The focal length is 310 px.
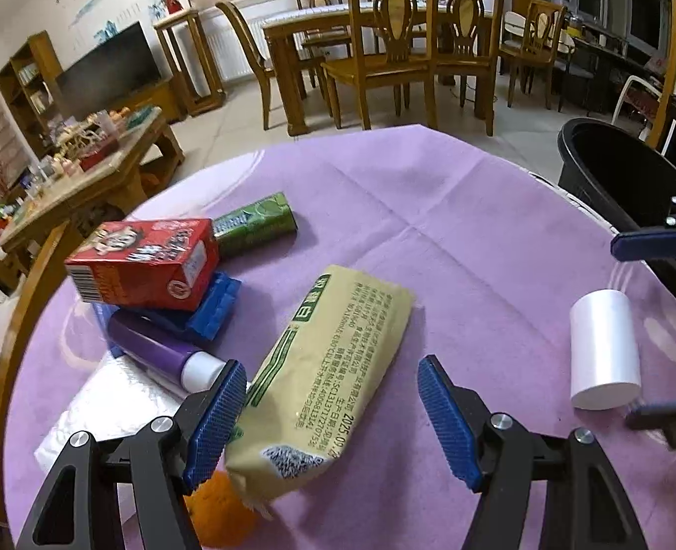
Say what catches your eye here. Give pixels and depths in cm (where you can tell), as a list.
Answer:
- white padded bag (105, 406)
- purple tablecloth (438, 232): 17.7 cm
- purple tube (160, 349): 12.1 cm
- yellow snack packet (334, 376)
- green packet (257, 224): 18.0 cm
- orange fruit (224, 513)

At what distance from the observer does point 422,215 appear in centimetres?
18.6

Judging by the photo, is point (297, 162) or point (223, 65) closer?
point (297, 162)

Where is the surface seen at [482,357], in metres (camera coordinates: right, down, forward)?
(0.068, 0.038, 0.129)

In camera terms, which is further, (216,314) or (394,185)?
(394,185)

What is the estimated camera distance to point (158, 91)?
7.032 feet

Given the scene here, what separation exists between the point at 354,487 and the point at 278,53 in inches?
71.64

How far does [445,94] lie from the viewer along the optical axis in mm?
1988

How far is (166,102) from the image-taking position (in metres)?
2.258

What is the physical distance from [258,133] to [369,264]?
204.2 cm

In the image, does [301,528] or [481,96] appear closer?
[301,528]

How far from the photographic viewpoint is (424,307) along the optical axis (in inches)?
5.89

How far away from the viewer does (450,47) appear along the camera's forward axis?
127.5 cm

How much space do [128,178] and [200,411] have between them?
1.566m

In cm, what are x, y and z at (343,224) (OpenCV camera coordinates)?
(0.3, -3.1, 19.1)

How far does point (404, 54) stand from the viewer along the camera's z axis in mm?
1093

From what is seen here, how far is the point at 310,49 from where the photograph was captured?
1.956 meters

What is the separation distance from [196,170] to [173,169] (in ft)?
0.574
